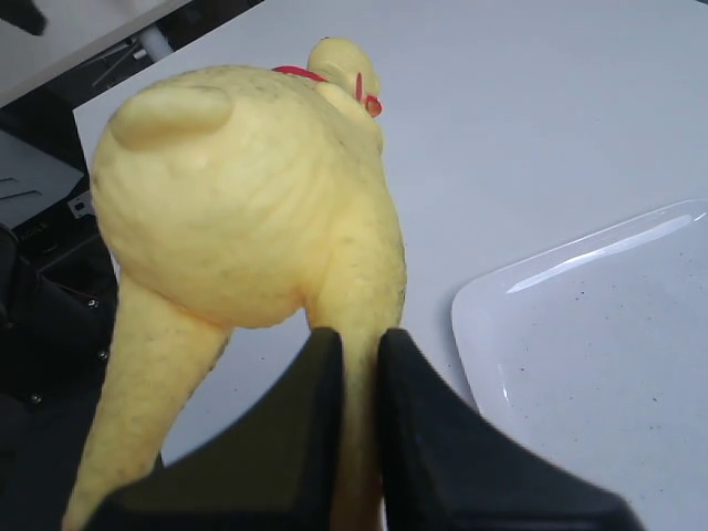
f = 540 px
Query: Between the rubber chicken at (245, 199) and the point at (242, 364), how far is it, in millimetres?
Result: 400
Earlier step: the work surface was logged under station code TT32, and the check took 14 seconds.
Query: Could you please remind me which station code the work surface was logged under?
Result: TT32
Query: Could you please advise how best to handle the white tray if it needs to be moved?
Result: Hold the rim and keep it level.
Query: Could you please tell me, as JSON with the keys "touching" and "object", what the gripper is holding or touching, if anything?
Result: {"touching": true, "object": "yellow toy with red details"}
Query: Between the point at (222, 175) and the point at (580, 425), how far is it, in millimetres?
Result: 339
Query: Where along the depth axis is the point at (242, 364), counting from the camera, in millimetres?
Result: 489
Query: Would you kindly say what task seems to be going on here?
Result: Picking up or moving a yellow toy.
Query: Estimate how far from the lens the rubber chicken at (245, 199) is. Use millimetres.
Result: 113
